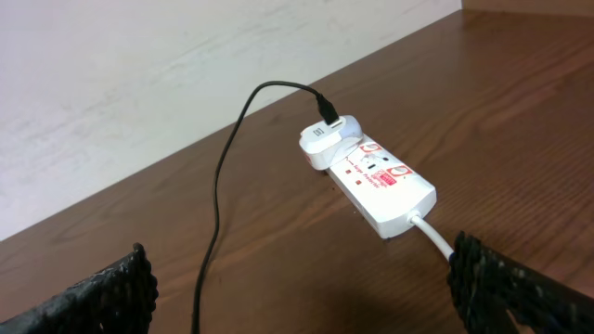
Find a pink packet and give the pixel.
Not in this picture.
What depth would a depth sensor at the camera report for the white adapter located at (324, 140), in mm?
About 322 mm.
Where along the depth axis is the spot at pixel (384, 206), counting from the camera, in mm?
About 261 mm.
